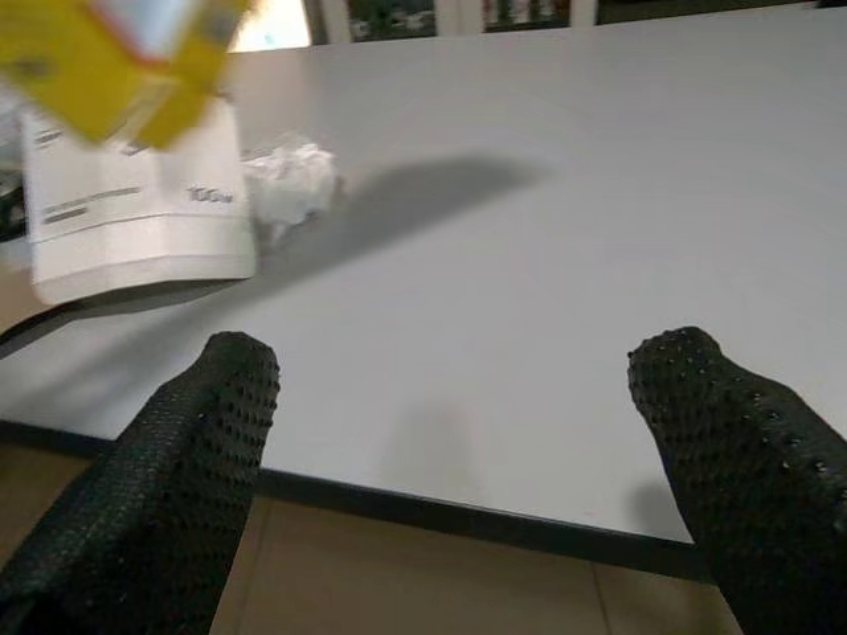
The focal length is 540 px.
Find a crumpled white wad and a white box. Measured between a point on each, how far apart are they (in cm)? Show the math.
Crumpled white wad: pixel (294, 179), depth ≈ 26.5 cm
White box: pixel (139, 197), depth ≈ 24.3 cm
Difference across the image ≈ 6.6 cm
Depth difference = 26.5 - 24.3 = 2.2 cm
Distance = √(difference across the image² + depth difference²) = √(6.6² + 2.2²) = 7.0 cm
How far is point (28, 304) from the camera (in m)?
0.247
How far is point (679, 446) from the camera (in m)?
0.084
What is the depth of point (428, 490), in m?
0.156
